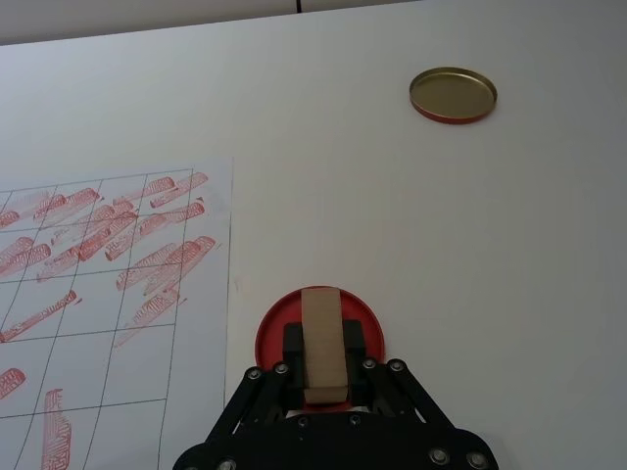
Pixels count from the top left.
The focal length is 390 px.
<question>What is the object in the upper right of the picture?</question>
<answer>It is a round, shallow lid with a gold-coloured inside.</answer>
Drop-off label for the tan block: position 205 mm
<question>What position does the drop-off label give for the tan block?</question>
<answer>The label gives a position of 205 mm.</answer>
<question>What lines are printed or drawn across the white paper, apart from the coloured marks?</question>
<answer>A grid of dark lines</answer>
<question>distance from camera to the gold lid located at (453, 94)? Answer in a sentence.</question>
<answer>The z-distance from the camera to the gold lid located at (453, 94) is 29.6cm.</answer>
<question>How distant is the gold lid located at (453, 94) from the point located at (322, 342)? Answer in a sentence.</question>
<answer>Measured in 3D, the distance from the point located at (322, 342) to the gold lid located at (453, 94) is 22.9cm.</answer>
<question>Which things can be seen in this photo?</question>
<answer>There is a black gripper, a tan block, a red round dish or lid, a gold-coloured lid, and a sheet of paper with red marks on a white surface.</answer>
